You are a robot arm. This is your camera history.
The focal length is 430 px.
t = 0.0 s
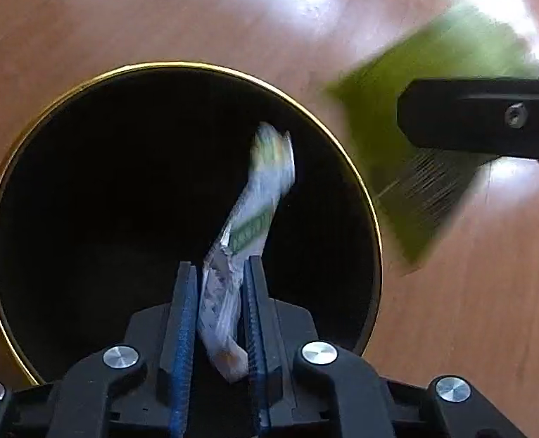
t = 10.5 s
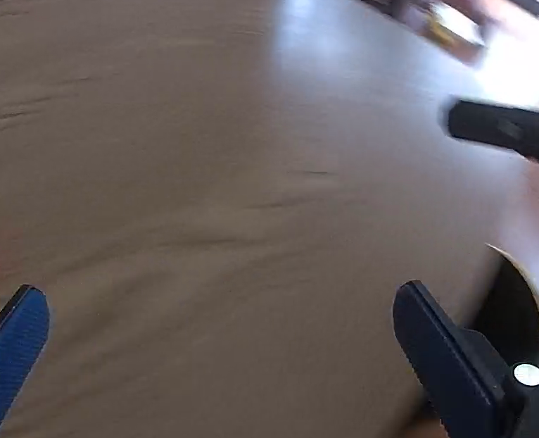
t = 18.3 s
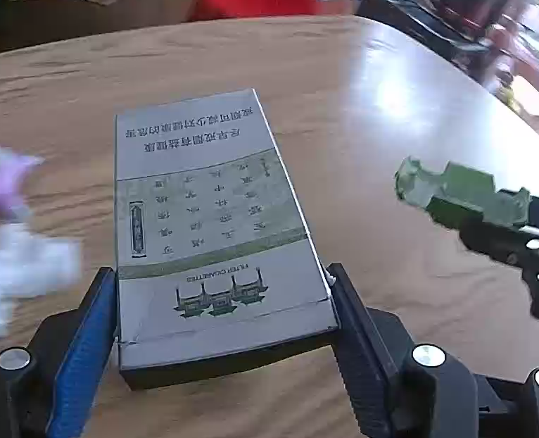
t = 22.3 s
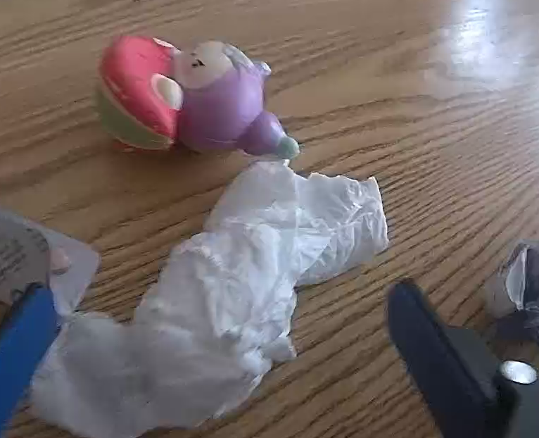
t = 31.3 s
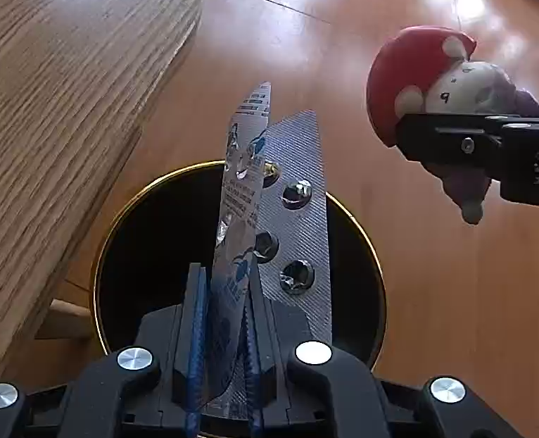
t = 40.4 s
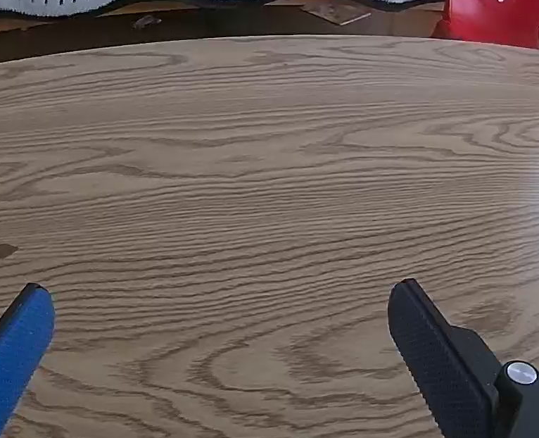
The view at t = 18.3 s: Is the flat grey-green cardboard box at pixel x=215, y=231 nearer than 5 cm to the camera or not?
No
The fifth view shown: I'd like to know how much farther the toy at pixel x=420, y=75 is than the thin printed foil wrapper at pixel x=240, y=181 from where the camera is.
4.2 cm more distance.
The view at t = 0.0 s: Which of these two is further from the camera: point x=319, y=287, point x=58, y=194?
The farther one is point x=319, y=287.
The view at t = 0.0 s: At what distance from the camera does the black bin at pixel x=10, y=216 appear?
Maybe 20.7 cm.
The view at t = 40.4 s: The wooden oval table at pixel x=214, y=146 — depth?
It's 33.8 cm away.
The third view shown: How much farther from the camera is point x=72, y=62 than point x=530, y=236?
Looks like 19.0 cm.
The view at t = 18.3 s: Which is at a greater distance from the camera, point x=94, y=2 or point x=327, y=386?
It would be point x=94, y=2.
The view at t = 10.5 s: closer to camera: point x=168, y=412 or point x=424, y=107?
Point x=168, y=412 is nearer.
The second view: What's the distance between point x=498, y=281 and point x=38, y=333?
They're about 63.5 cm apart.
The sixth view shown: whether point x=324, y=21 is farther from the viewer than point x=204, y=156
Yes
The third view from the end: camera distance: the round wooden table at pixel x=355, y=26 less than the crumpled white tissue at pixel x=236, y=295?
No
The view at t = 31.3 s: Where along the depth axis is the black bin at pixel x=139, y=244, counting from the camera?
It's 39.1 cm away.
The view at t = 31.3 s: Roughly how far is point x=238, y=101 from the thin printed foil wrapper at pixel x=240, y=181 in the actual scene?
Around 69.9 cm, point to point.
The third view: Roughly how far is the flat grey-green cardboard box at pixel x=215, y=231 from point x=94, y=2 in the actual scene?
Somewhere around 161.4 cm.
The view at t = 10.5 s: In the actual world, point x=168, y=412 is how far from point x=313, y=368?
About 7.8 cm, straight-line.
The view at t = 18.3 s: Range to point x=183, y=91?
I'd say 38.7 cm.
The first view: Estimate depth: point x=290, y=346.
8.9 cm from the camera.
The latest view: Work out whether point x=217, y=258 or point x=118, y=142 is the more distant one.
Farther: point x=118, y=142
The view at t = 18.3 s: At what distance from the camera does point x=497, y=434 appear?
7.1 cm from the camera.
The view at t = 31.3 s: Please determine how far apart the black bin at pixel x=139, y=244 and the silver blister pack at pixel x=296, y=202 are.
It comes to 28.5 cm.
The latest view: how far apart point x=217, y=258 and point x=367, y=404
I get 12.6 cm.
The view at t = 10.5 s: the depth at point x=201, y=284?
The camera is 23.6 cm from point x=201, y=284.
